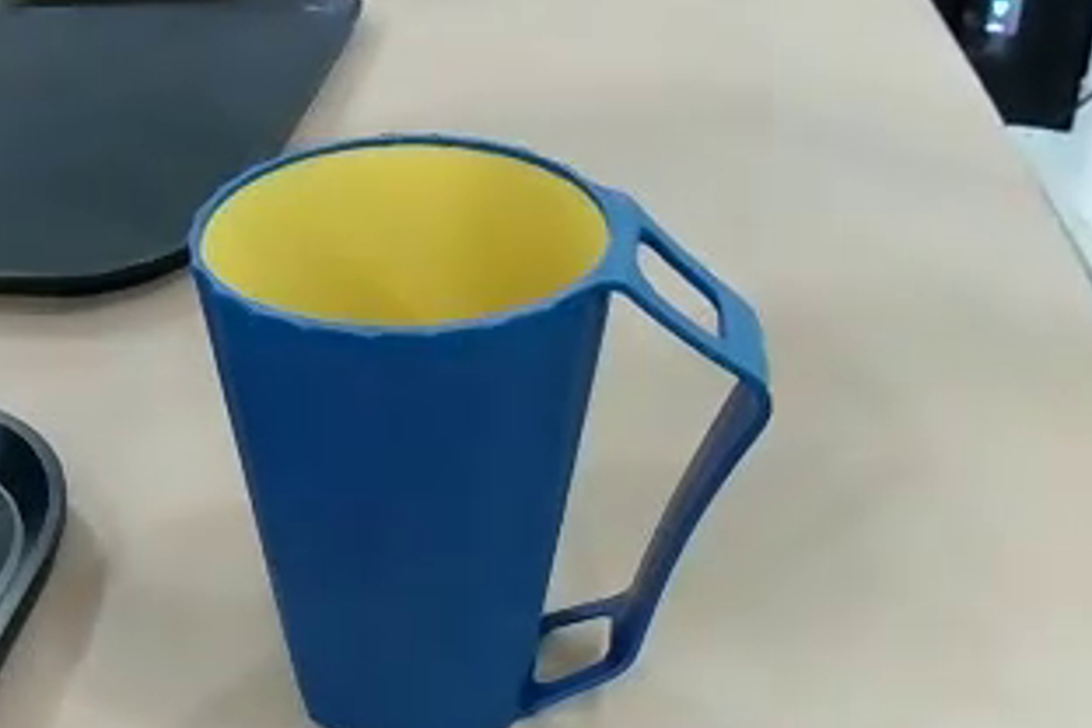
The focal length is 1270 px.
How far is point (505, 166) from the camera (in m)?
0.253
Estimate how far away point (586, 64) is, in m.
0.609
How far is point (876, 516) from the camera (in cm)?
34.3
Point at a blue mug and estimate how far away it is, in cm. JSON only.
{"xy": [404, 288], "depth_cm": 27.6}
